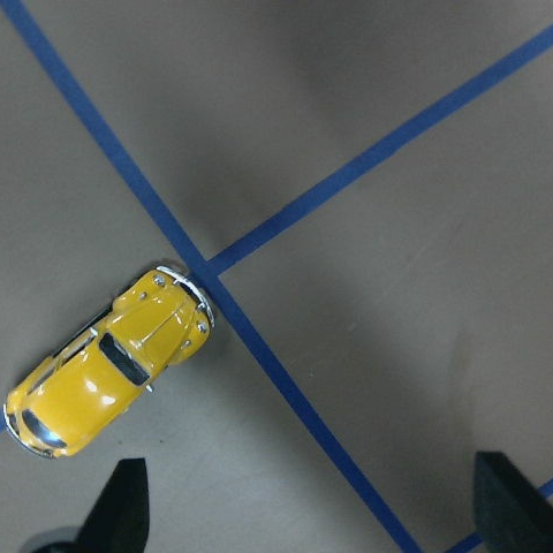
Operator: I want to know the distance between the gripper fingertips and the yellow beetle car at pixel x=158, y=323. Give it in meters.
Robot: Around 0.131 m
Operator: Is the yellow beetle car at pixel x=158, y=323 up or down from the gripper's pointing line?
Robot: Up
